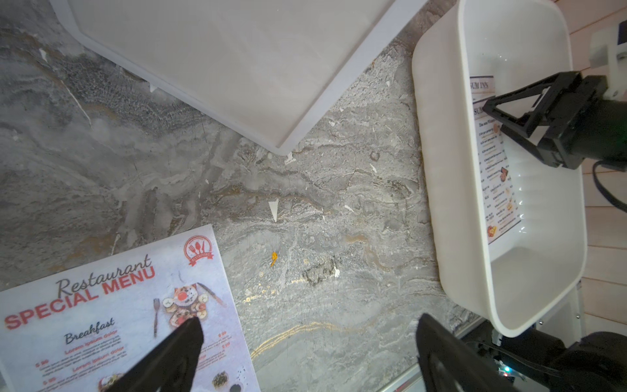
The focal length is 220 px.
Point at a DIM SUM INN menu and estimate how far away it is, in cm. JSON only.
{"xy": [501, 211], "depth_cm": 34.8}
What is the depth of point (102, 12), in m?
0.125
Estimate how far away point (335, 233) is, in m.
0.232
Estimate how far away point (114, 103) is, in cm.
15.9
